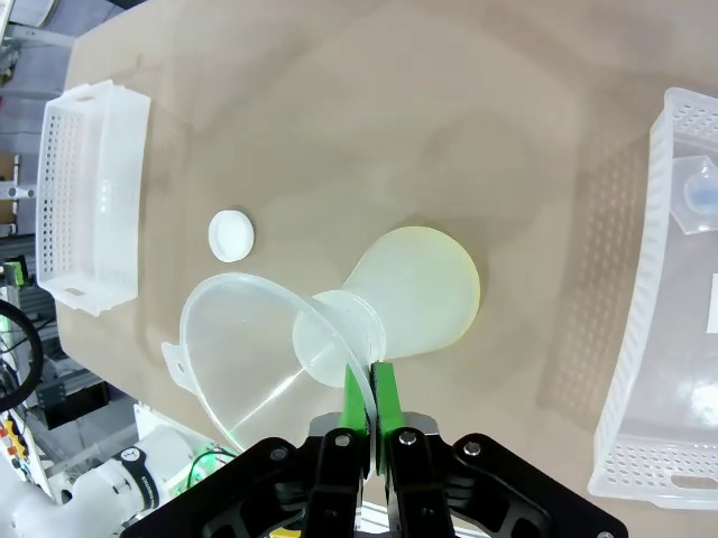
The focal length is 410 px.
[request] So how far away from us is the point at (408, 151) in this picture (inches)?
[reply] ~13.1 in
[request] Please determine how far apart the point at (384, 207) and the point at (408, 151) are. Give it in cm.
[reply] ~5.3 cm
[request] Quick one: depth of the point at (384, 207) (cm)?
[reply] ~34.8 cm
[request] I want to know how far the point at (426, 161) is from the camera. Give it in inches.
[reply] ~12.9 in
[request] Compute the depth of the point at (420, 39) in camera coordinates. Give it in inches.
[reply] ~12.3 in
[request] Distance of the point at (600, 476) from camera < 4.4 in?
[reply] no
